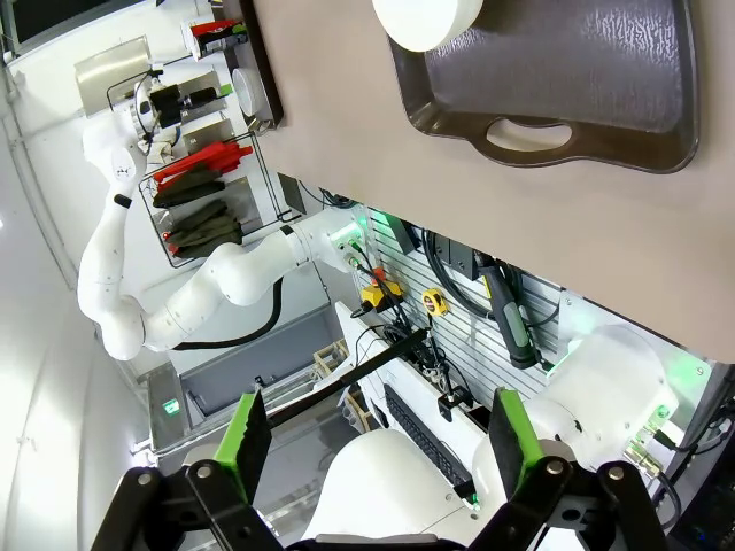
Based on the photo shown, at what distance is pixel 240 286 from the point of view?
935 millimetres

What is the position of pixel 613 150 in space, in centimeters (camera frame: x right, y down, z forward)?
(15.6, -8.4, 22.3)

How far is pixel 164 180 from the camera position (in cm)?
345.0

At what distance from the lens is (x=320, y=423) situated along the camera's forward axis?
11.609ft

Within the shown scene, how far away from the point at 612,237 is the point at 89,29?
3.666 metres

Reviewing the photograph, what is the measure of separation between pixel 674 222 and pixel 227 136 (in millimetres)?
4035

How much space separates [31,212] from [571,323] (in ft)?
12.672

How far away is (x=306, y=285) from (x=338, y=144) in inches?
157.23

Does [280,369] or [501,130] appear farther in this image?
[280,369]

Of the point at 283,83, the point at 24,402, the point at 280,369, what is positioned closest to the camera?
the point at 283,83

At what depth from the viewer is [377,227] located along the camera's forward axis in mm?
1012

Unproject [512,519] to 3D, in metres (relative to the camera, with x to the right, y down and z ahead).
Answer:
(0.031, 0.050, 0.075)

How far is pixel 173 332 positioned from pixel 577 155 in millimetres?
916

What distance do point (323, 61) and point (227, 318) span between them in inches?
153.22

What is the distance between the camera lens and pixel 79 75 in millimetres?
2442

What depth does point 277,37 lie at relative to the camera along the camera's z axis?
661mm

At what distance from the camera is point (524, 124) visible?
0.300 meters

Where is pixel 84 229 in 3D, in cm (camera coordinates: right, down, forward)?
(-254.4, -49.0, 309.9)

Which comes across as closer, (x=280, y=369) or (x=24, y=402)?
(x=24, y=402)

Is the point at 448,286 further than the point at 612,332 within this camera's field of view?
Yes

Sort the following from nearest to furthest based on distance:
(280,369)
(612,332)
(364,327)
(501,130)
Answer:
(501,130)
(612,332)
(364,327)
(280,369)

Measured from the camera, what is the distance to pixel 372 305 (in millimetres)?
1066

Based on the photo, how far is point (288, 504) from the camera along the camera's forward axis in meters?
2.956
